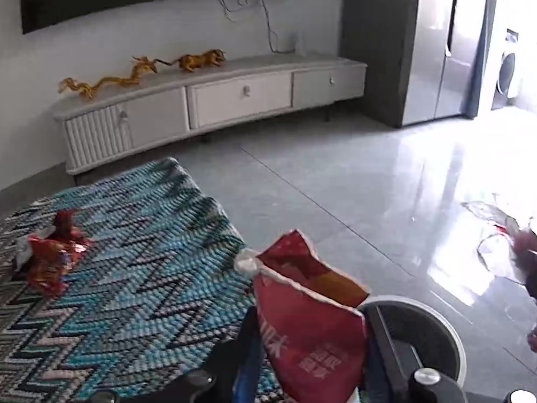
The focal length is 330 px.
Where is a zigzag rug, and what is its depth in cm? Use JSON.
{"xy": [173, 294], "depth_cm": 29.9}
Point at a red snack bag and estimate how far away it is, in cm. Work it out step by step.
Pixel: (313, 326)
Opposite edges: (268, 356), (365, 322)
Apparent size = √((365 − 268)² + (356 − 322)²) = 103 px
Actual size ≈ 3.2 cm
Distance = focal length × actual size / apparent size = 330 × 3.2 / 103 = 10.3 cm
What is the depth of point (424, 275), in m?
1.011
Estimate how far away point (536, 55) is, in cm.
277.9
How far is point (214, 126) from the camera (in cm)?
157.2
